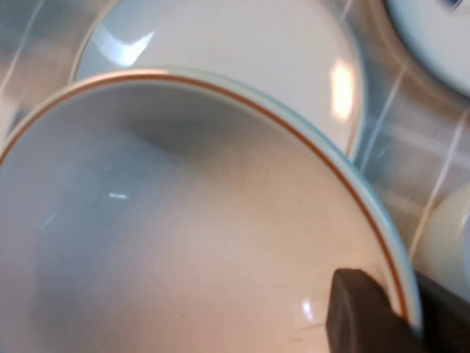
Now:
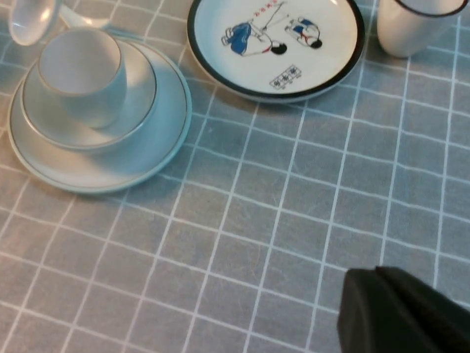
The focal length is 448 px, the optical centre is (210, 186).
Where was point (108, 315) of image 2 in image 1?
out of view
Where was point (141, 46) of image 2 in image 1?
out of view
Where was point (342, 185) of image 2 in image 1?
out of view
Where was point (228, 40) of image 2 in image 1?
out of view
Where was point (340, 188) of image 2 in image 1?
out of view
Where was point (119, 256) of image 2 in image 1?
hidden
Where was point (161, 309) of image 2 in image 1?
out of view
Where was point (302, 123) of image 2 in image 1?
out of view
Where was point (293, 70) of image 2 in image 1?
out of view
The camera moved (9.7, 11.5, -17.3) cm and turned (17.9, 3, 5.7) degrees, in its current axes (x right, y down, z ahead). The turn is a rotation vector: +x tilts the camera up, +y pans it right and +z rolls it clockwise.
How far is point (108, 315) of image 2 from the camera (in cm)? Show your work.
Match in image 1: out of view, so can't triangulate
Estimated depth ≈ 38.7 cm
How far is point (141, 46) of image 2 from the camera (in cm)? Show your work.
Match in image 1: out of view, so can't triangulate
Estimated depth ≈ 48.9 cm
